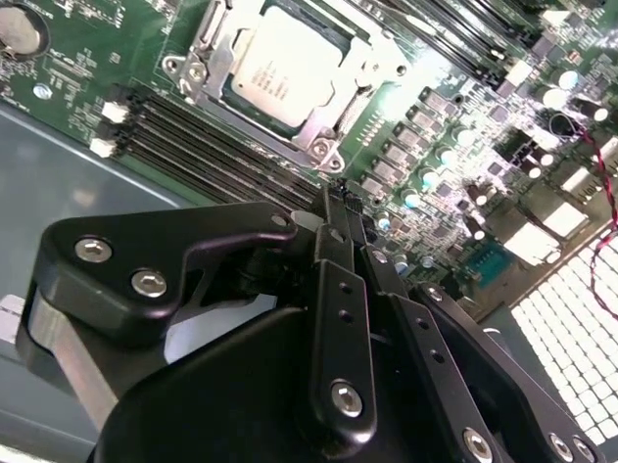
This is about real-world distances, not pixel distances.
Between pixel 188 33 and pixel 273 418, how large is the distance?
17.5 cm

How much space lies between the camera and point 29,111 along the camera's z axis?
19.9 centimetres

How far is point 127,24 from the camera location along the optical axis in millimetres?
177

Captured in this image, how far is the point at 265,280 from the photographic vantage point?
109mm

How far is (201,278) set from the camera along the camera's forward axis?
0.09m

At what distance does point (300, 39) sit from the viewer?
0.561 feet

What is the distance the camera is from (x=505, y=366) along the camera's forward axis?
9.7cm

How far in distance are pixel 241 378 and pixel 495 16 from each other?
0.18 meters

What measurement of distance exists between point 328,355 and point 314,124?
0.14 metres

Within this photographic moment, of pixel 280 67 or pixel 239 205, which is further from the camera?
pixel 280 67

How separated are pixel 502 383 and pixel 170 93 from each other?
7.28 inches

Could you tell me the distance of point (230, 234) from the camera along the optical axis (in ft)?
0.31

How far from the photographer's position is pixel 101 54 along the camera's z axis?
0.18m

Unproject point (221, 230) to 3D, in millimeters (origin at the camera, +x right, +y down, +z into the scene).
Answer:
(-21, 0, 95)

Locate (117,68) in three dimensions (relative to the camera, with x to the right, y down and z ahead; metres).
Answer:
(-0.094, -0.080, 0.187)

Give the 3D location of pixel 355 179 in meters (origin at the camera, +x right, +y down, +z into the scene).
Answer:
(0.025, -0.028, 0.212)

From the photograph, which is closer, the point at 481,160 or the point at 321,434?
the point at 321,434

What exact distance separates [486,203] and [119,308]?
202mm

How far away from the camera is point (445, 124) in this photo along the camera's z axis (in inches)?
7.69

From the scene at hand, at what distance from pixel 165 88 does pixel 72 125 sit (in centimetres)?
5.7

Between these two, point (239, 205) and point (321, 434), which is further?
point (239, 205)

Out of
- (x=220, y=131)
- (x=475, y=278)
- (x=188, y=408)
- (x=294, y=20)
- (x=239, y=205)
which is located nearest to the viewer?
(x=188, y=408)

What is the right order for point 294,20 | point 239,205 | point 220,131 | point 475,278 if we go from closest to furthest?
point 239,205, point 294,20, point 220,131, point 475,278
